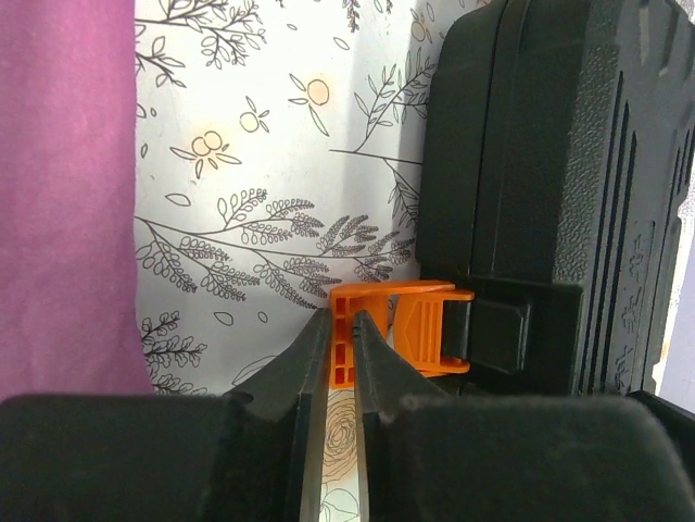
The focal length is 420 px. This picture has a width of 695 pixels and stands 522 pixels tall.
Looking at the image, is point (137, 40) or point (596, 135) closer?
point (137, 40)

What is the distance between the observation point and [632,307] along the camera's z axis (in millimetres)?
175

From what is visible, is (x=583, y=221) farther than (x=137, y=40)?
Yes

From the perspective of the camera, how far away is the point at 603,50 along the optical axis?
121mm

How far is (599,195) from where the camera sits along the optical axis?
0.131 metres

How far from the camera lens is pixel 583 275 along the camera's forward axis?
0.132 m

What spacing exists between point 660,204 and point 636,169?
0.042m

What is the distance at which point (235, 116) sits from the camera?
4.66 inches

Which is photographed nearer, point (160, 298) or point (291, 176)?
point (160, 298)

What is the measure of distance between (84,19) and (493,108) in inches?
4.62

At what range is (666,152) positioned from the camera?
0.569 ft

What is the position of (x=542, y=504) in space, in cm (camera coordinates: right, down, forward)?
(1.4, 1.7, 2.9)

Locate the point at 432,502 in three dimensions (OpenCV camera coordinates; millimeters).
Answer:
(6, 17, 30)

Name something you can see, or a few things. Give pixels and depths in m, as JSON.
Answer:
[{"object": "orange latch", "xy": [407, 321], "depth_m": 0.152}]

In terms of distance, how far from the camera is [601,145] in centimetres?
12.6

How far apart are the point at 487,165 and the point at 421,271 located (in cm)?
4.9

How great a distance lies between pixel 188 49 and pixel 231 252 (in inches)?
2.16

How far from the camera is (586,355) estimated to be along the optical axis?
14.6cm
